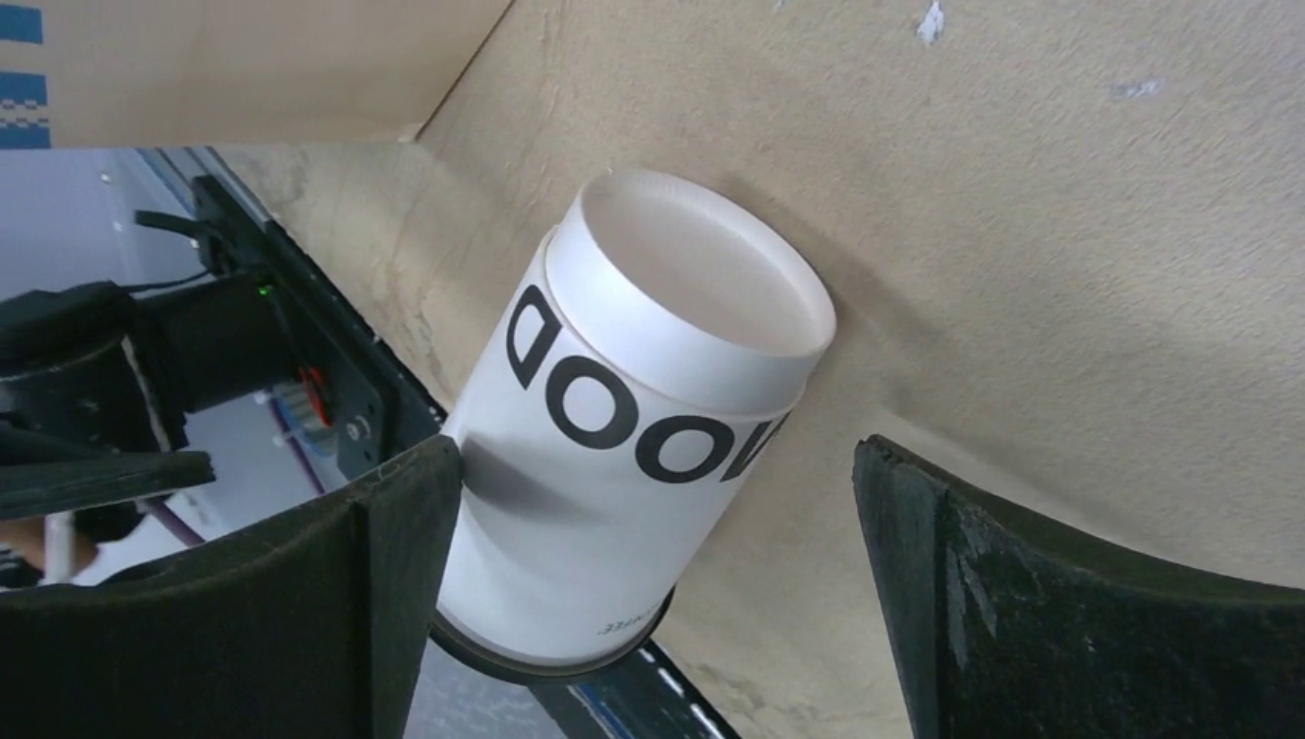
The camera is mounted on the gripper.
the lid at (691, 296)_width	56 mm.
